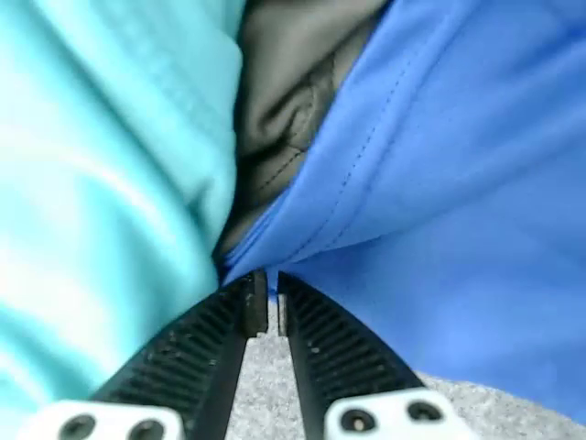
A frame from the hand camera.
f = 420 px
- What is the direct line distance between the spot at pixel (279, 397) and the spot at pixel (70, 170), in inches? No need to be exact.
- 5 inches
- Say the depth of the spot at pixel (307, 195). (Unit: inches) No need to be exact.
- 4 inches
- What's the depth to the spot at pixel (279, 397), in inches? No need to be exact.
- 7 inches
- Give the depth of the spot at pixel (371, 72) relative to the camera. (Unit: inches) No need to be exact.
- 4 inches
